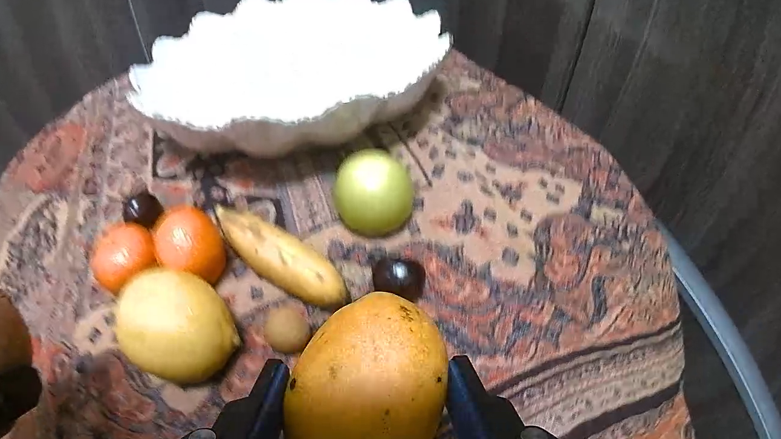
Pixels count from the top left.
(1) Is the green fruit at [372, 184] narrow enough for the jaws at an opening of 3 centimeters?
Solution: no
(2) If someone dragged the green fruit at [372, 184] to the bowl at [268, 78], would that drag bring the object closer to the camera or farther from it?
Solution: farther
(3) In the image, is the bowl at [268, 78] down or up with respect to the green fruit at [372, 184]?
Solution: up
